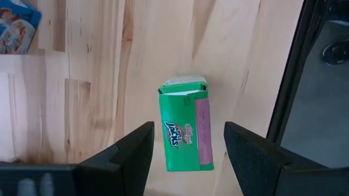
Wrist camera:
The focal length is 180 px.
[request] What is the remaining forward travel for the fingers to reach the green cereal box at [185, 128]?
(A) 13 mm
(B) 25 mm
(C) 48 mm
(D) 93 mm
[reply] (B)
